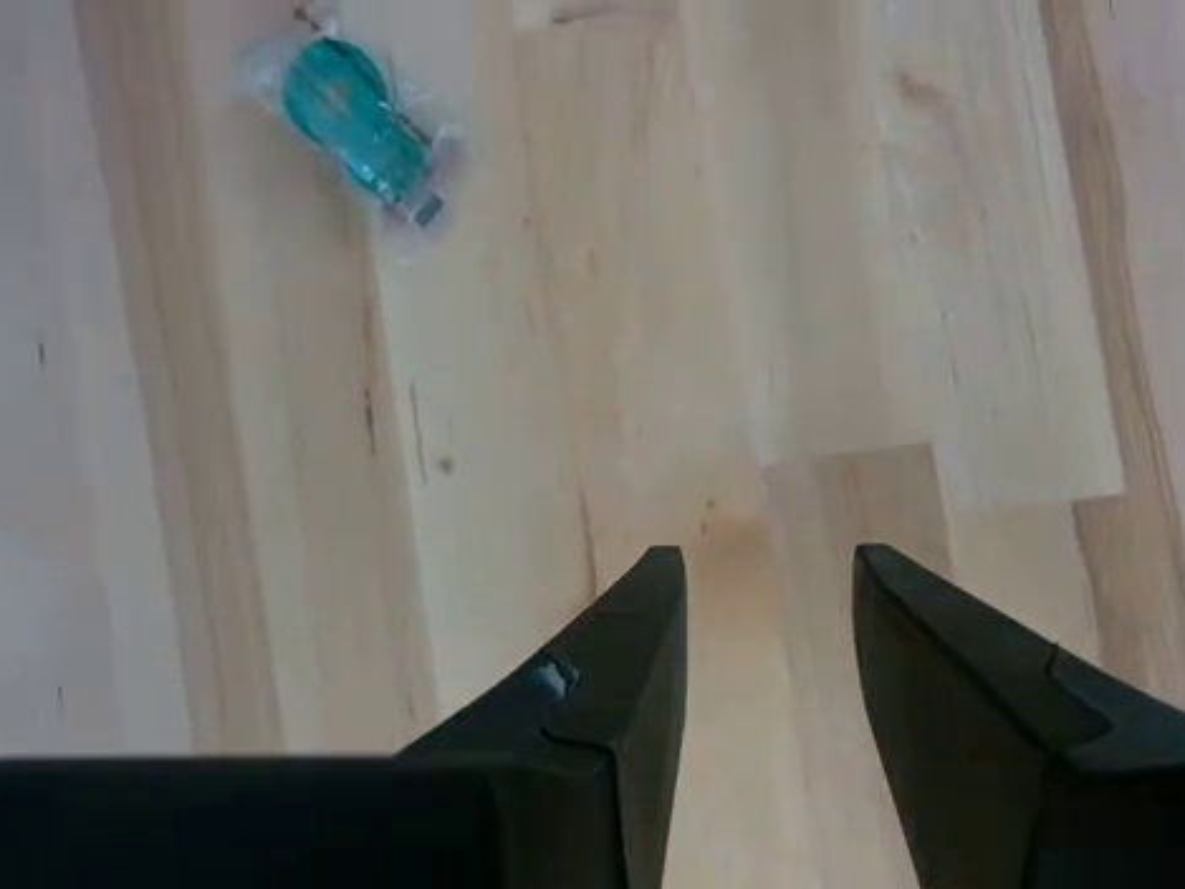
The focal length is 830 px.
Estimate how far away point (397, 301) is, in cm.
21.5
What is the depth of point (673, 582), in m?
0.093
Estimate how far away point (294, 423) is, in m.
0.217
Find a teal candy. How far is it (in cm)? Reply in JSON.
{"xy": [347, 117], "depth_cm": 20.5}
